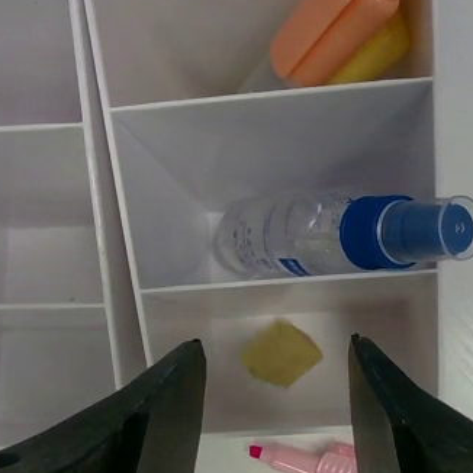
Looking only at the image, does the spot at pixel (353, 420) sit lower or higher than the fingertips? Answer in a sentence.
The spot at pixel (353, 420) is lower in the image.
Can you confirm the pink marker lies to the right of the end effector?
Yes
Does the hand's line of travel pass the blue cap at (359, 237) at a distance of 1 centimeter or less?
No
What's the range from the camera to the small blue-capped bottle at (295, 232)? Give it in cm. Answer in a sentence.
The depth is 19.5 centimeters.
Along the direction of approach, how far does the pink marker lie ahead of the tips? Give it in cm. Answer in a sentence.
I'd say 1.0 centimeters.
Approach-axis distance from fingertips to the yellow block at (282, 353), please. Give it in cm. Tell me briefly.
Around 5.6 centimeters to go.
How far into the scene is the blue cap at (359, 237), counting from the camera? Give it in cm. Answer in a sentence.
I'd say 16.8 centimeters.
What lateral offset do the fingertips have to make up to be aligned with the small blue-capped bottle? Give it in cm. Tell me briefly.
Around 0.5 centimeters right.
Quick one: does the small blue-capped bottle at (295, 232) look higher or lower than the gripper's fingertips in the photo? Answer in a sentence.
The small blue-capped bottle at (295, 232) is higher in the photo.
